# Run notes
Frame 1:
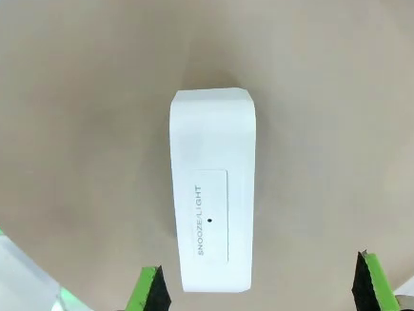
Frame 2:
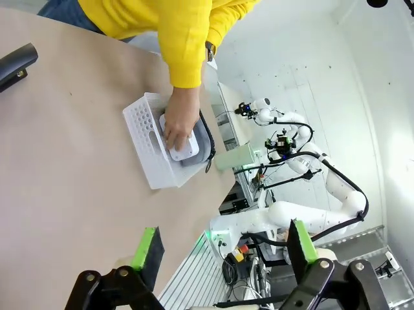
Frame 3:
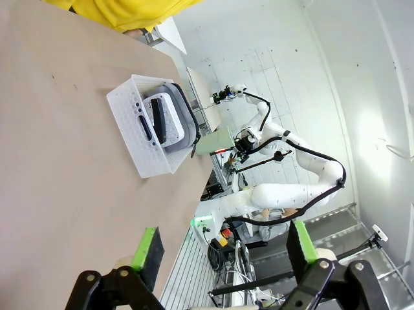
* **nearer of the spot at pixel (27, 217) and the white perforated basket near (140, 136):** The spot at pixel (27, 217).
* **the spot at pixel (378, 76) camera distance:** 73.3 inches.
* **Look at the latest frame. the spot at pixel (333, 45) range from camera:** 98.9 inches.
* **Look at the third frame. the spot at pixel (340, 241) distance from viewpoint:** 131.6 inches.
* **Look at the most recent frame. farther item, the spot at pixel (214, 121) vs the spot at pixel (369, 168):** The spot at pixel (369, 168).
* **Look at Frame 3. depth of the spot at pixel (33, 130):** 9.6 inches.
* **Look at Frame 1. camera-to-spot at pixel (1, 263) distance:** 15.6 inches.
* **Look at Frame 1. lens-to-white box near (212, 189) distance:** 7.8 inches.
